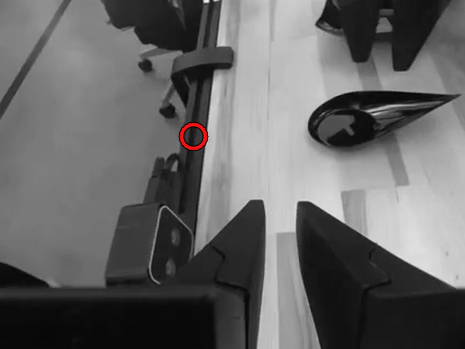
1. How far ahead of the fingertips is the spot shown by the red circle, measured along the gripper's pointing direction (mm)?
Approx. 194 millimeters.
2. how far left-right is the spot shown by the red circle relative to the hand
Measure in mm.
56 millimeters left, more or less.
